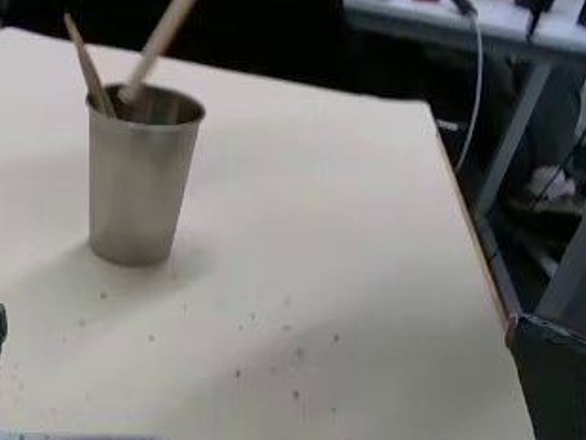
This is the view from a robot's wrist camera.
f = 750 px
- The spot at pixel (128, 406) — depth? Use millimeters. Answer in JSON.
- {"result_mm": 309}
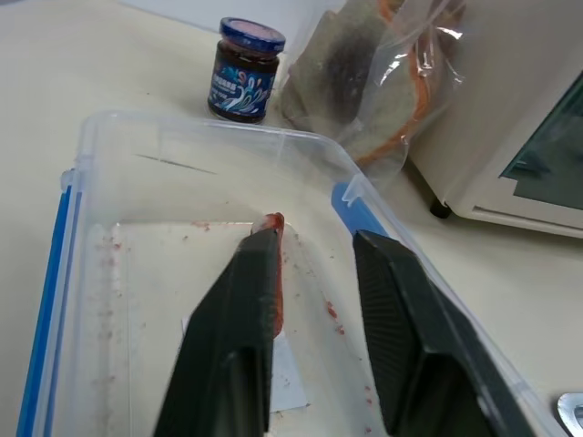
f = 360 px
- The spot at pixel (391, 308) — depth? Use millimeters. Answer in JSON.
- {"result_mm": 69}
